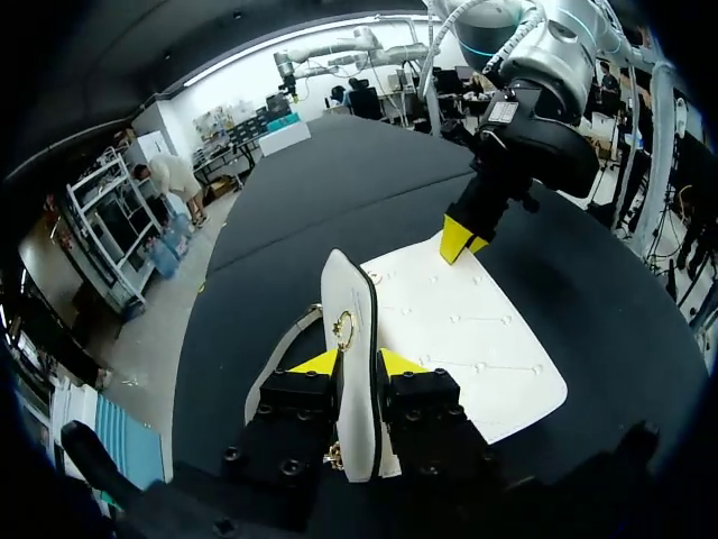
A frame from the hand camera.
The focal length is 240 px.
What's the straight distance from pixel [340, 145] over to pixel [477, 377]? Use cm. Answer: 95.1 centimetres
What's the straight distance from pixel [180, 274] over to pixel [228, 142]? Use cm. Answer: 351.5 centimetres
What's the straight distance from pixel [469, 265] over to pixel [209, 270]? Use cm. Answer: 49.0 centimetres
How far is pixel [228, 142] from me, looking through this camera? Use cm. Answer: 418.0 centimetres
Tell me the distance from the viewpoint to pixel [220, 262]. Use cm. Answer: 45.0 centimetres
